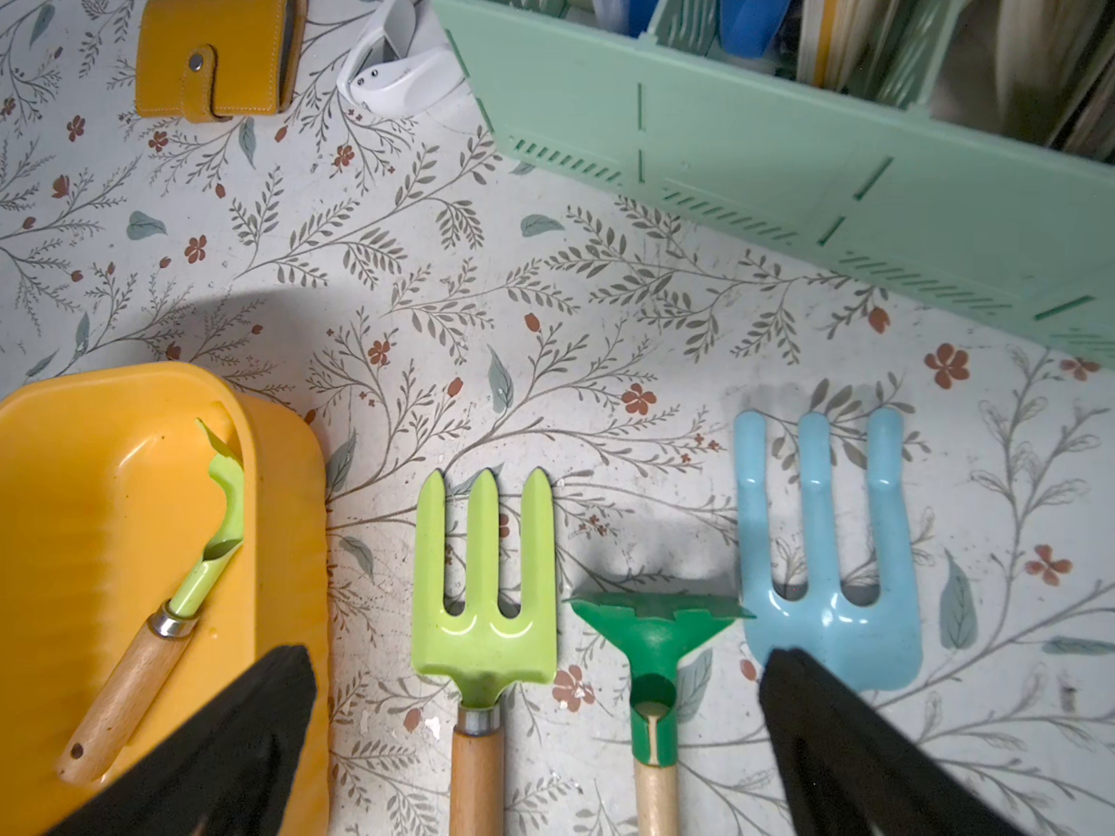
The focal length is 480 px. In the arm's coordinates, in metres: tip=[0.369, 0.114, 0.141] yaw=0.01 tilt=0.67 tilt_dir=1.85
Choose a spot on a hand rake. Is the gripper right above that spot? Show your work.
Hand rake: pixel (864, 641)
Spot straight below the gripper: (606, 569)
Error right in the image ≈ 0.104 m
Error up in the image ≈ -0.022 m
Image right, in the arm's axes = (cos(yaw), sin(yaw)) = (cos(0.01), sin(0.01)) = (1.000, 0.010)
Image up, in the arm's axes = (-sin(yaw), cos(yaw)) = (-0.010, 1.000)
Move = error right * image right + error up * image up = 0.104 * (1.000, 0.010) + (-0.022) * (-0.010, 1.000) = (0.104, -0.021) m
Goal = tip + move = (0.369, 0.114) + (0.104, -0.021) = (0.473, 0.093) m
Length of the move = sqrt(0.104^2 + (-0.021)^2) = 0.106 m
Lined up (within 0.02 m)? 0.106 >= 0.02, so no
